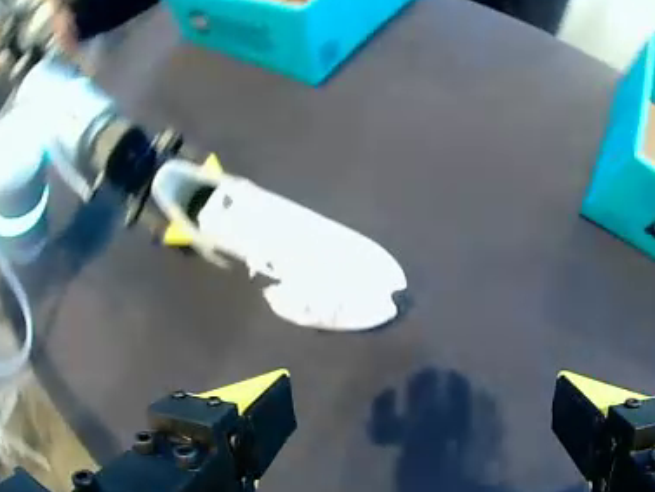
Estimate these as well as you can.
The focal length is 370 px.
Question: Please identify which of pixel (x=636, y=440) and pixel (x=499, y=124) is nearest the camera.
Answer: pixel (x=636, y=440)

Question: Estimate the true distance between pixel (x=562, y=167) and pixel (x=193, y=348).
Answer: 20.6 inches

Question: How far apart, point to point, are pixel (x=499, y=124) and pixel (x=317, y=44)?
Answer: 10.8 inches

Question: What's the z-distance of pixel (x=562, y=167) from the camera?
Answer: 15.7 inches

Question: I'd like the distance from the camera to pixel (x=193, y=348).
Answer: 16.4 inches

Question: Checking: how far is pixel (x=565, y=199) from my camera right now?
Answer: 15.2 inches

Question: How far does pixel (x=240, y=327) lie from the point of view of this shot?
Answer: 16.3 inches

